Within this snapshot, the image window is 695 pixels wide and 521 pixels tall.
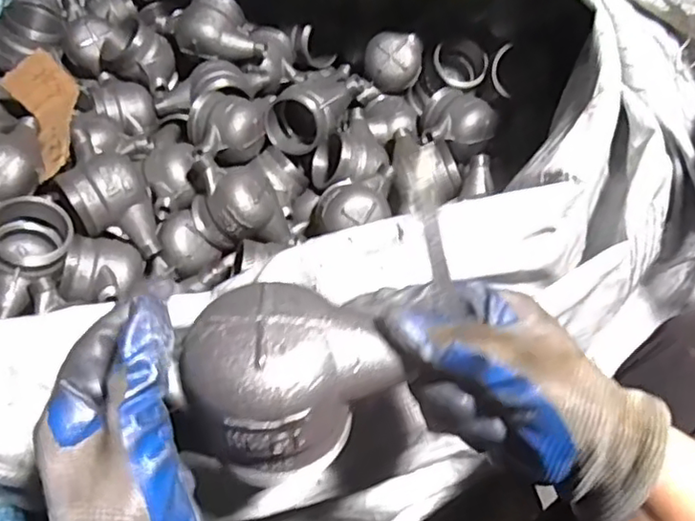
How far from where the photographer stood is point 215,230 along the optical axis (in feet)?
2.35

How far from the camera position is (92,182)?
650 millimetres

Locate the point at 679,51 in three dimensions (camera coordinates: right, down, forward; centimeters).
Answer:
(36.9, -23.3, 67.6)

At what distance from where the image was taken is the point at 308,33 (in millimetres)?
902

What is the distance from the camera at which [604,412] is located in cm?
27.3

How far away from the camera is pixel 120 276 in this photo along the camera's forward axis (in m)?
0.65

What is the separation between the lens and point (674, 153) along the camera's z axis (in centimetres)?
67.1

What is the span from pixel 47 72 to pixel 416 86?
489mm

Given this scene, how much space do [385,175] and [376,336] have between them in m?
0.44

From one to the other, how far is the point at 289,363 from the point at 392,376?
0.05m

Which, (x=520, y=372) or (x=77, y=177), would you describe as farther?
(x=77, y=177)

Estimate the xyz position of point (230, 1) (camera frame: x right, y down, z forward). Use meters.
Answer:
(-0.159, -0.354, 0.839)

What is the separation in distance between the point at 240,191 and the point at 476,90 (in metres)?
0.38

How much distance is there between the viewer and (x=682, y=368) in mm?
370

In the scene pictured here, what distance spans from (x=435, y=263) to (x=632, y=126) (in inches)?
17.02

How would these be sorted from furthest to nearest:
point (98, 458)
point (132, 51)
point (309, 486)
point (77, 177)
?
1. point (132, 51)
2. point (77, 177)
3. point (309, 486)
4. point (98, 458)

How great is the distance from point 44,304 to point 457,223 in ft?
1.36

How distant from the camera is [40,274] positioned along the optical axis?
623 millimetres

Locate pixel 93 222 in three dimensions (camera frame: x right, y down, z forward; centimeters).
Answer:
(-27.0, -4.1, 65.6)

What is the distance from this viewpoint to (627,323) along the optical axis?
0.76 m

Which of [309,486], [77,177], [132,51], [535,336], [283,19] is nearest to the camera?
[535,336]

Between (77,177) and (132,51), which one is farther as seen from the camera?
(132,51)
